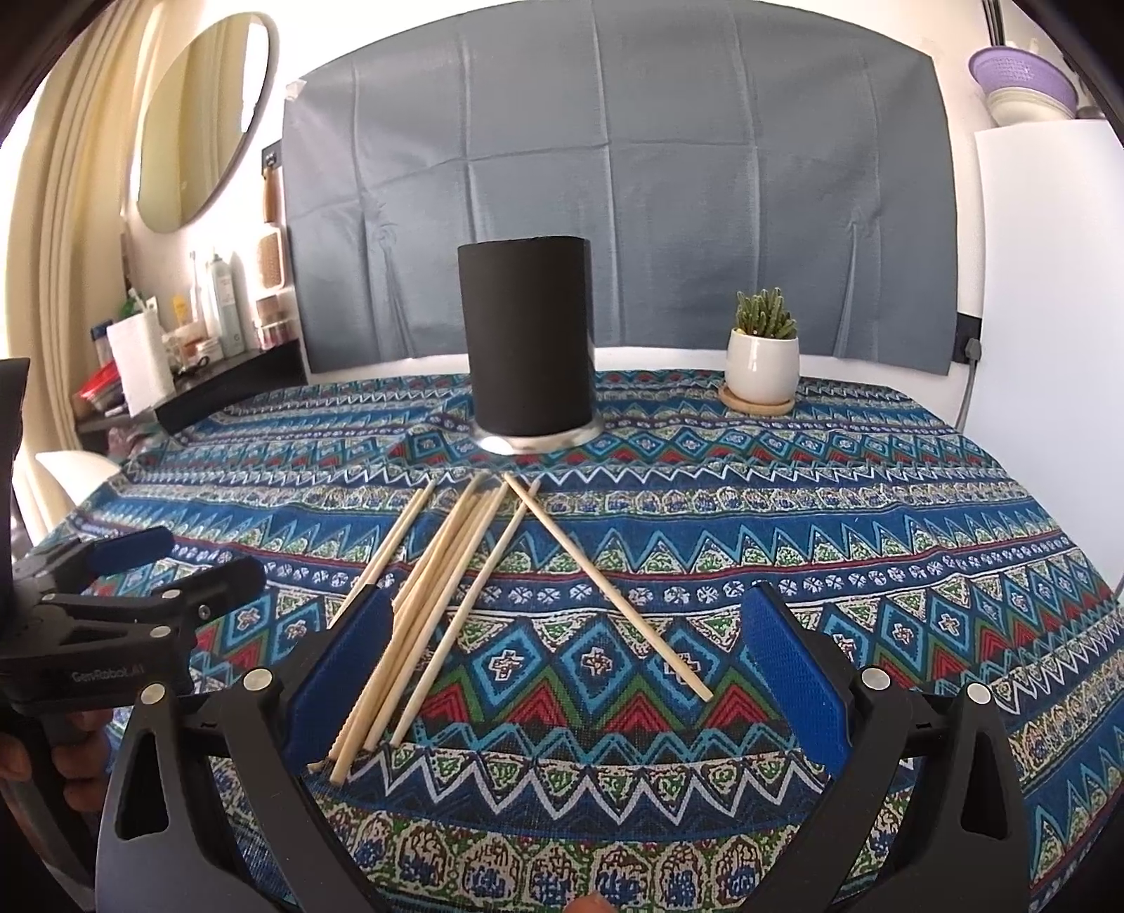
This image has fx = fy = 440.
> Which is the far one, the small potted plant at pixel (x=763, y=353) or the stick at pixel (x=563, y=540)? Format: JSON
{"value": "small potted plant"}
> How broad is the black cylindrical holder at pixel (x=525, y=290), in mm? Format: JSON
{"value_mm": 96}
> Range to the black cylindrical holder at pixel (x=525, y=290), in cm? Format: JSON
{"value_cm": 28.7}
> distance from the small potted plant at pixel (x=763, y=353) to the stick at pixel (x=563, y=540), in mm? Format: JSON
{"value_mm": 277}
